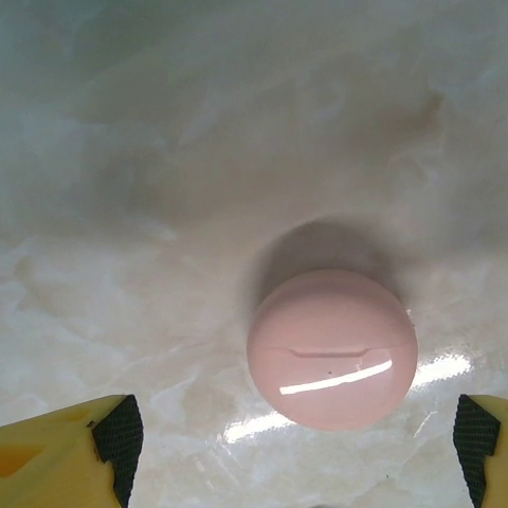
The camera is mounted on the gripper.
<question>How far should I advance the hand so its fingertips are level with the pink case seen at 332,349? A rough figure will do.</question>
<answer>~0.02 m</answer>
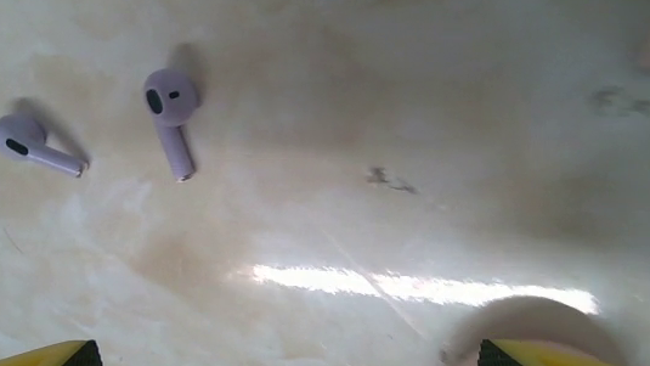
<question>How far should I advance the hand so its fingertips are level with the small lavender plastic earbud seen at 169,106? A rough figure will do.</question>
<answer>~0.05 m</answer>
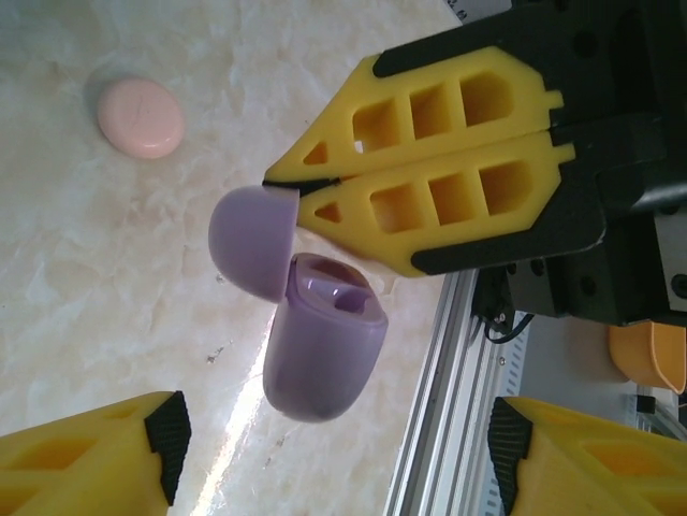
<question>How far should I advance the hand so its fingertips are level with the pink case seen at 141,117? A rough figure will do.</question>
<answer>~0.19 m</answer>
